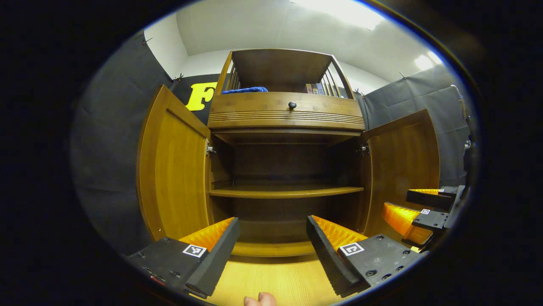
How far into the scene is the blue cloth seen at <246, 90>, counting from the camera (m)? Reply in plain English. Roughly 0.494 m.
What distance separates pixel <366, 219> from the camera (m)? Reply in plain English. Roughly 0.332 m.
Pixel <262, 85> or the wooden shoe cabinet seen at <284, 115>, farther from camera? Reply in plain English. Farther: pixel <262, 85>
